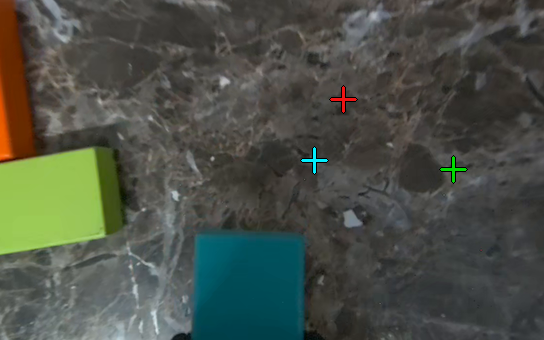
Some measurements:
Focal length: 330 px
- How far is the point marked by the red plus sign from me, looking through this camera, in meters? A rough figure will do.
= 0.13
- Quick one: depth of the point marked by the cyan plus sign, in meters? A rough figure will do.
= 0.13
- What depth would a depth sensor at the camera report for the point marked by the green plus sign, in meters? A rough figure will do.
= 0.13
